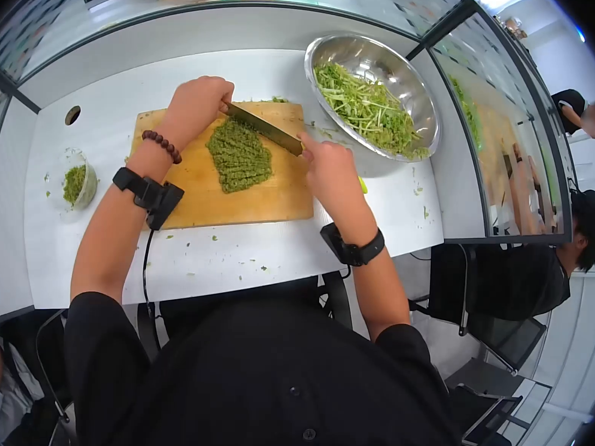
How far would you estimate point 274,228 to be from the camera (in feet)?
1.268

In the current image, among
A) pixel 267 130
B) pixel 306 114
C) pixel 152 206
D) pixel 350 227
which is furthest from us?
pixel 306 114

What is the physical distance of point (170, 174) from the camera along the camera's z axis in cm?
33.7

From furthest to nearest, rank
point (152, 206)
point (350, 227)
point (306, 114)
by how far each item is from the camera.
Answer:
point (306, 114) → point (350, 227) → point (152, 206)

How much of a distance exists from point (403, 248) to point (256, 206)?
326 millimetres

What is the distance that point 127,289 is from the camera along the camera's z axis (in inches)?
12.27

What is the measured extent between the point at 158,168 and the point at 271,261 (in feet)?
0.762

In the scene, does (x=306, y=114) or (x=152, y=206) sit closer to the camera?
(x=152, y=206)

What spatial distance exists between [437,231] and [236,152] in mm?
478

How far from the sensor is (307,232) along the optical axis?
40.3 centimetres

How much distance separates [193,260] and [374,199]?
1.182 feet

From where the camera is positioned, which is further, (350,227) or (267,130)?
(267,130)

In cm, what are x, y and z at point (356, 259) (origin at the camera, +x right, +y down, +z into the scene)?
(8.4, 5.1, 32.0)

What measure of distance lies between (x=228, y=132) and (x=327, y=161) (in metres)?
0.179

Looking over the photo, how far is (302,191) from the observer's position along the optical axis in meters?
0.394

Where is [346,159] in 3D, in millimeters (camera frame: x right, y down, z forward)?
(68, -88, 312)

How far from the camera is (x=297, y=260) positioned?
1.307ft

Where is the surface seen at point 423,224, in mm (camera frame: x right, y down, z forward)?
(291, 1, 483)

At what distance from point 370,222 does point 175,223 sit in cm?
29.6

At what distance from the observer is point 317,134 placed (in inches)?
17.02

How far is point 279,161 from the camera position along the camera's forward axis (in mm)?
383

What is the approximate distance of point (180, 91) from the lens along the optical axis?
26.5 centimetres
